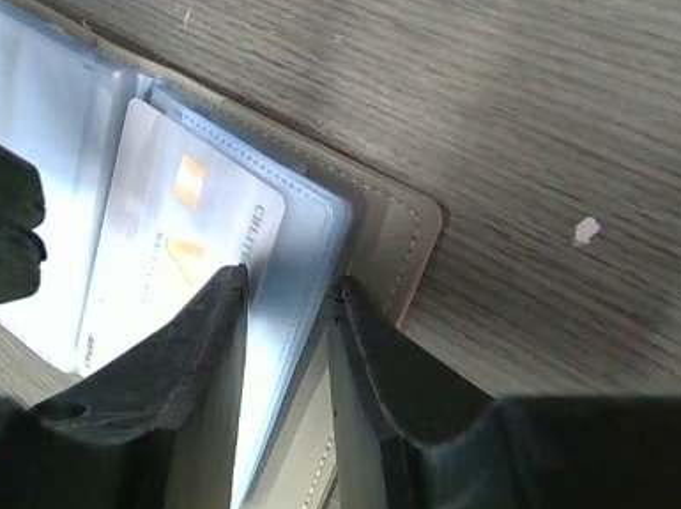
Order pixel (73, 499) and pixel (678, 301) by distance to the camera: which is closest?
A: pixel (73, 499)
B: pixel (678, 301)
A
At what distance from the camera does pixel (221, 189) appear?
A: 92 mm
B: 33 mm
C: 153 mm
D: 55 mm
C
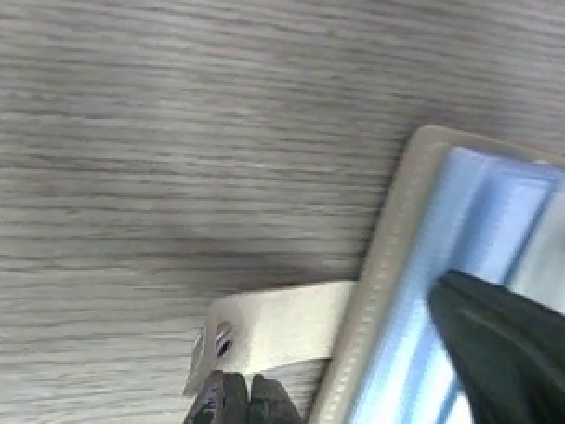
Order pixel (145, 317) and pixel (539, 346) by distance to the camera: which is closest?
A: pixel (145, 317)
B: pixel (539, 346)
B
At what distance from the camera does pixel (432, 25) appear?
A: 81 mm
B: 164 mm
B
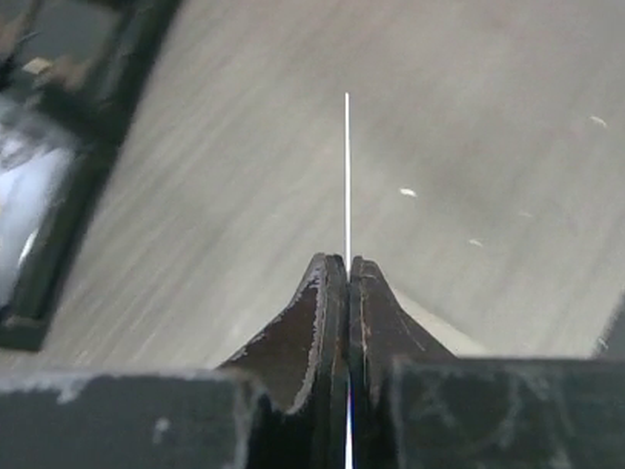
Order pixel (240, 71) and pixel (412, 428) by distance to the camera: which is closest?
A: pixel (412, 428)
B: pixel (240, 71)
A
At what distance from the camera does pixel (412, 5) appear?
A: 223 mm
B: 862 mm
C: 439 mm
C
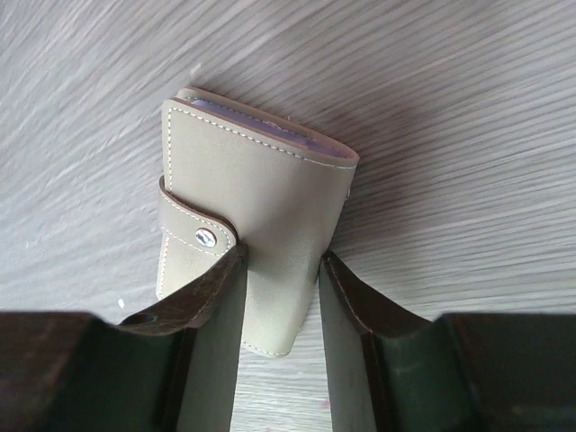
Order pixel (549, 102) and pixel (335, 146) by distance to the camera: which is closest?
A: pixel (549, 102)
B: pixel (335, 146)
A
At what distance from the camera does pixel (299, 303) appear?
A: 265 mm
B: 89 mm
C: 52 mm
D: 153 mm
D
